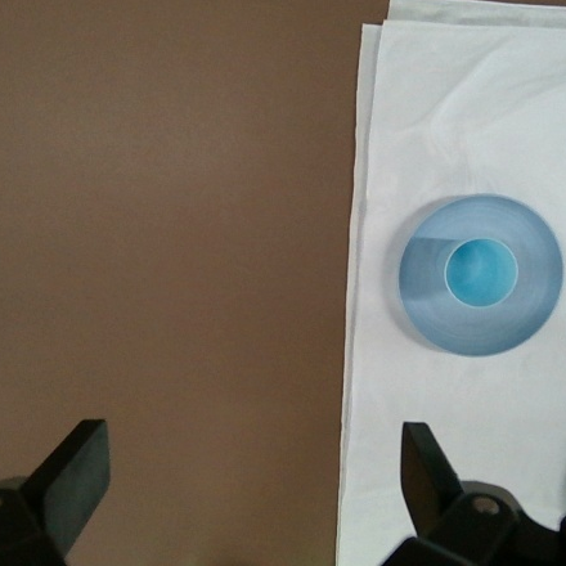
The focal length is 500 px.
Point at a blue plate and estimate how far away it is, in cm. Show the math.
Location: (477, 328)
Opposite edges: (455, 351), (506, 199)
Span in pixels = sqrt((506 - 455)^2 + (351 - 199)^2) = 160 px
Physical span ≈ 19.6 cm
Depth = focal length * physical span / span in pixels = 500 * 19.6 / 160 = 61.2 cm
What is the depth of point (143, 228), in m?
0.621
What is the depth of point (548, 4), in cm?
57.3
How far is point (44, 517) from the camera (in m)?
0.115
